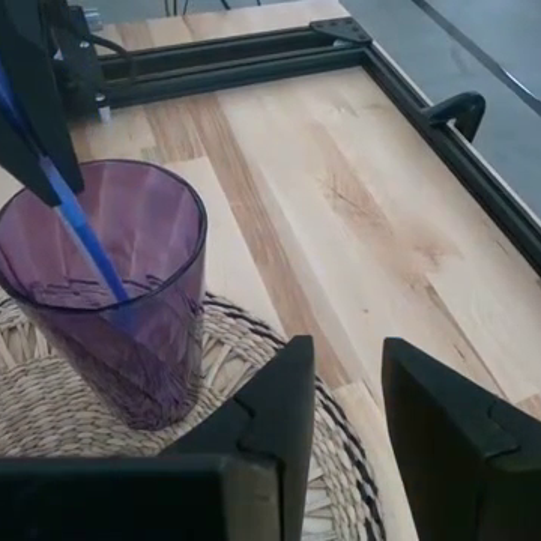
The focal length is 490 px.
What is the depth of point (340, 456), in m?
0.305
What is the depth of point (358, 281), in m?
0.394
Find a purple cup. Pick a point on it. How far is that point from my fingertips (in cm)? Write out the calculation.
Where the fingertips would meet: at (350, 357), depth ≈ 10.9 cm
Purple cup: at (129, 340), depth ≈ 20.2 cm
Forward = object depth - fingertip depth = 20.2 - 10.9 = 9.3 cm
Right of the fingertips ≈ -8.3 cm
Down from the fingertips ≈ 0.9 cm
Distance = √(forward² + right² + down²) = √(9.3² + (-8.3)² + 0.9²) = 12.5 cm
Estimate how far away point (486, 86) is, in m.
2.173
